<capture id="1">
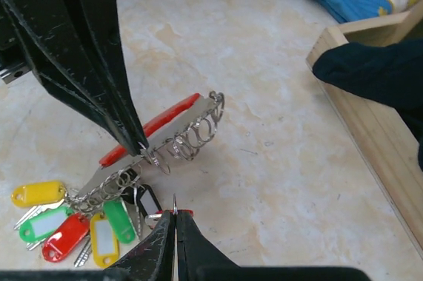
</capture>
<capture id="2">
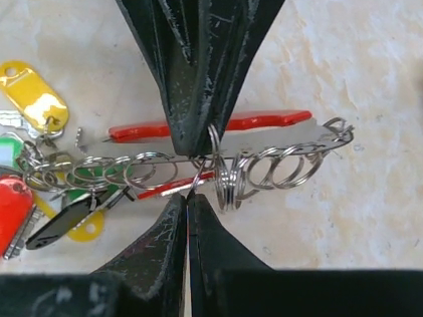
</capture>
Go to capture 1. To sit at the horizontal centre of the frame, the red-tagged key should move right.
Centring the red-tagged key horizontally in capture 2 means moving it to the right.
